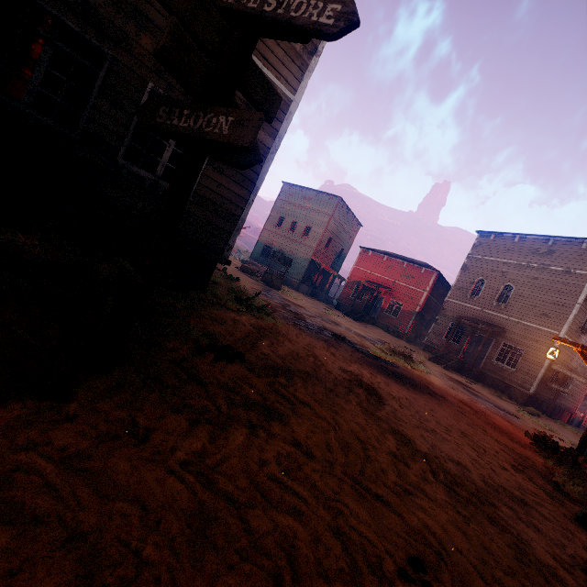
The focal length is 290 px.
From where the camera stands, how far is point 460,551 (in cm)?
225

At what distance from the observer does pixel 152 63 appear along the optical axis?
16.9 feet

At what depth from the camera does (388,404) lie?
5.25 meters

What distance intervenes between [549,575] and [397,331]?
24661 millimetres

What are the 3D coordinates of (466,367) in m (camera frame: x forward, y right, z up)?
(19.62, 11.56, -4.94)

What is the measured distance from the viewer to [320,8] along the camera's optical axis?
1.93 metres

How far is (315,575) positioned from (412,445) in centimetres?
290

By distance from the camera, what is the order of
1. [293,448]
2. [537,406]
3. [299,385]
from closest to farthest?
[293,448] → [299,385] → [537,406]

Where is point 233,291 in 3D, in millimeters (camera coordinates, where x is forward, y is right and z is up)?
(7555, -1546, 59)

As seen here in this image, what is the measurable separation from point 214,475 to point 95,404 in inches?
37.0

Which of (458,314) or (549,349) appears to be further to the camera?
(458,314)

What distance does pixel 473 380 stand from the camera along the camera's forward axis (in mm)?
19531

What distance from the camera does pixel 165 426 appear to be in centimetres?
208

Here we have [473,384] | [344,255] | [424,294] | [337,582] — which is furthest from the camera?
[344,255]

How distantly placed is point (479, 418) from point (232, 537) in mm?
8795

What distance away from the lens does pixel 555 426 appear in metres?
15.1

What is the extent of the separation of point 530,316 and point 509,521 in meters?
21.0

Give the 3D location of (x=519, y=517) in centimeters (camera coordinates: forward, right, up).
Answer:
(328, 252, -250)

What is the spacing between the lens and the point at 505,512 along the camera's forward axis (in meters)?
3.24

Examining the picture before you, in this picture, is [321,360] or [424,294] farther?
[424,294]

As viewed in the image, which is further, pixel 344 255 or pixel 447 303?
pixel 344 255

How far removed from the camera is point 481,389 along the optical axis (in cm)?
1691

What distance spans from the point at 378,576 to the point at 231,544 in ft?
3.01
